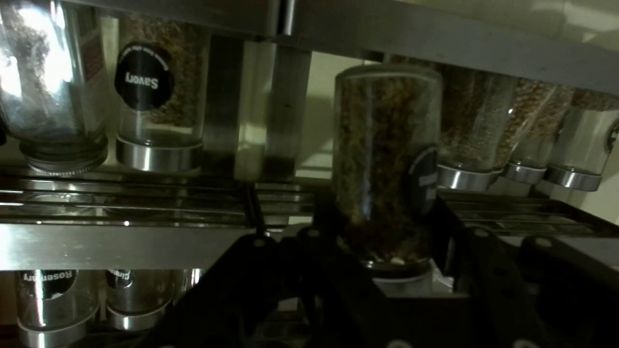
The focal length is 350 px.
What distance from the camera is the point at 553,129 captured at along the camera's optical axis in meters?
0.277

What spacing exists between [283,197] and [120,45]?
142 millimetres

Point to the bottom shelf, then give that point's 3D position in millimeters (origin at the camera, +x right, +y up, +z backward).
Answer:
(435, 36), at (65, 74, -187)

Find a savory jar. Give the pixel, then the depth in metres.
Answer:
[159, 92], 0.173 metres

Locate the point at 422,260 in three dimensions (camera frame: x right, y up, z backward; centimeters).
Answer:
(4.5, -3.4, -14.3)

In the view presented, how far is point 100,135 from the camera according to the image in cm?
21.8

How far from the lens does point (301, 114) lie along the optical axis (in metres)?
0.270

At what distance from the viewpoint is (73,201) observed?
21.5cm

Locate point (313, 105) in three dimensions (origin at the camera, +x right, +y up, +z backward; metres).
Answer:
(0.001, 0.053, -0.270)

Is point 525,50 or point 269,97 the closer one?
point 525,50

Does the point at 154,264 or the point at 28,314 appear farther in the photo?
the point at 28,314

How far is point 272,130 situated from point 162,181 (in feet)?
0.292

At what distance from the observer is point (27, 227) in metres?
0.167

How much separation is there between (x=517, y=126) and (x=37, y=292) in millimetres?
333

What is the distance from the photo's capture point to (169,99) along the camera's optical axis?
177 millimetres

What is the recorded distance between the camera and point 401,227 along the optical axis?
141 mm

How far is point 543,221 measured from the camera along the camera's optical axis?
12.27 inches

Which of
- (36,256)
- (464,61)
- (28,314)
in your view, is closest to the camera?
(36,256)

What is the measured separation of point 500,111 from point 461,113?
2.4cm
